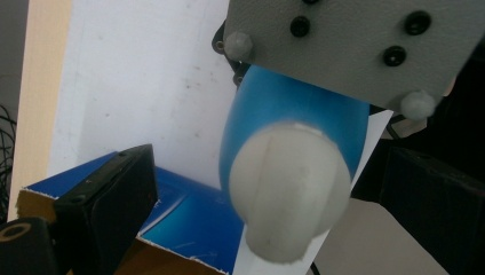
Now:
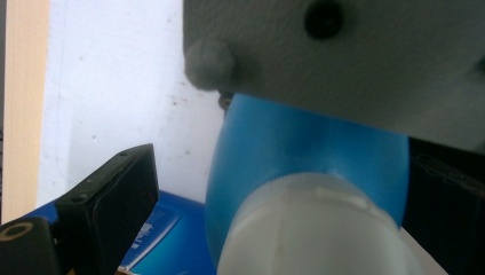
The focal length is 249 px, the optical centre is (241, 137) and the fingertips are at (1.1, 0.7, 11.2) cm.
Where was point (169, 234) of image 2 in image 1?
[177, 209]
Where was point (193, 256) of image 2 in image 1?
[199, 230]
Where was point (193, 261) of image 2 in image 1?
[199, 234]
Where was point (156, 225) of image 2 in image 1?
[164, 200]
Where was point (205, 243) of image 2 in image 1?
[210, 220]
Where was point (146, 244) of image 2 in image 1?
[156, 215]
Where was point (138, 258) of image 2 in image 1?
[149, 226]
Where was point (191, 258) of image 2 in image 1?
[197, 232]
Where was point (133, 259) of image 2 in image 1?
[144, 227]
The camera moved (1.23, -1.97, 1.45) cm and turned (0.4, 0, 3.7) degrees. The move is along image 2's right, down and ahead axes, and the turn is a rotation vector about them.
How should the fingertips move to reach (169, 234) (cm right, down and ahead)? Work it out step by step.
Match in image 1: (177, 209)
Lens distortion: small
Without the rotation = (177, 209) rotated by (-0.4, 0, -3.7) degrees = (182, 215)
Shift in y = 215 - 234 = -19 px
Pixels from centre = 215 - 137 = 78 px
Depth = (focal length × move down - pixels from centre × move ahead) / shift = (249 × (-1.97) - 78 × 1.45) / (-19) = (-490.53 - 113.1) / (-19) = -603.63 / (-19) = 31.8 cm
Right of the camera = (x - centre x) × depth / focal length = (169 - 241) × 31.8 / 249 = -9.2 cm
Down from the camera = (y - centre y) × depth / focal length = (234 - 137) × 31.8 / 249 = 12.4 cm
Offset = (right, down, depth) - fingertips = (-9.2, 12.4, 31.8) - (1.1, 0.7, 11.2) = (-10.3, 11.7, 20.6) cm
Would the fingertips close on that exact spot? no
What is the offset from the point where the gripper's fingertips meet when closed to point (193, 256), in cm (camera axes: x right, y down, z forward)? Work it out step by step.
Match in image 1: (199, 230)
Lens distortion: small
Without the rotation = (199, 230) rotated by (-0.4, 0, -3.7) degrees = (205, 235)
Shift in y = 235 - 256 = -21 px
Pixels from centre = 235 - 137 = 98 px
Depth = (focal length × move down - pixels from centre × move ahead) / shift = (249 × (-1.97) - 98 × 1.45) / (-21) = (-490.53 - 142.1) / (-21) = -632.63 / (-21) = 30.1 cm
Right of the camera = (x - centre x) × depth / focal length = (193 - 241) × 30.1 / 249 = -5.8 cm
Down from the camera = (y - centre y) × depth / focal length = (256 - 137) × 30.1 / 249 = 14.4 cm
Offset = (right, down, depth) - fingertips = (-5.8, 14.4, 30.1) - (1.1, 0.7, 11.2) = (-6.9, 13.7, 18.9) cm
Would the fingertips close on that exact spot? no
